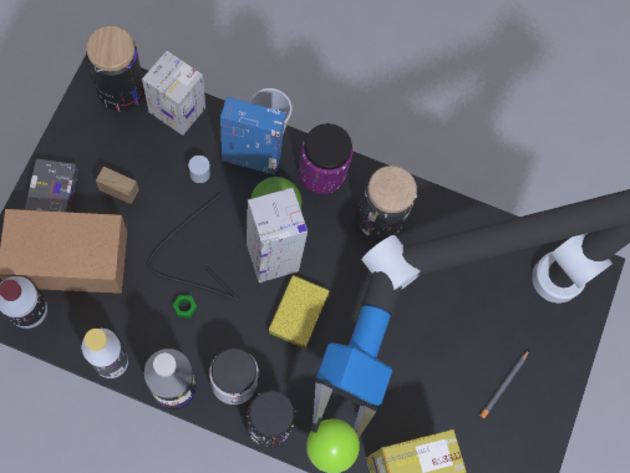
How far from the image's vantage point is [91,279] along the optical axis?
1.39 meters

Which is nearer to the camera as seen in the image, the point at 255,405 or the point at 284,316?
the point at 255,405

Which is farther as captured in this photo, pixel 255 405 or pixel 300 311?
pixel 300 311

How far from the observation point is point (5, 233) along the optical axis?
139.9 centimetres

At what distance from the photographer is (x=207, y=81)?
7.718ft

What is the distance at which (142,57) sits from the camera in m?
2.36

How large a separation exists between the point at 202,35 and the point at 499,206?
2.861 ft

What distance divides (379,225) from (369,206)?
5.3 centimetres

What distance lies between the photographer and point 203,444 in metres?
2.07

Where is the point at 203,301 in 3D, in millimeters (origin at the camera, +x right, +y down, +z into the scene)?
(-178, 104, 1475)

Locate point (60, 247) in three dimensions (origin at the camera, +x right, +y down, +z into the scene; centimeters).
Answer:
(-38.8, 1.6, 139.9)

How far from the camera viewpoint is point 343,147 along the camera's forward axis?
1452 mm

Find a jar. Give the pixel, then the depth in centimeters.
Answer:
[325,158], 144.4 centimeters

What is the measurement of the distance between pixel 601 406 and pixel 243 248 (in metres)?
1.10

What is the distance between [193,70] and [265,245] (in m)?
0.34

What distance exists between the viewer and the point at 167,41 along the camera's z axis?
2.38m

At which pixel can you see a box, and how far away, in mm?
(415, 462), 1263 mm

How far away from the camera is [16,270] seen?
1382 mm
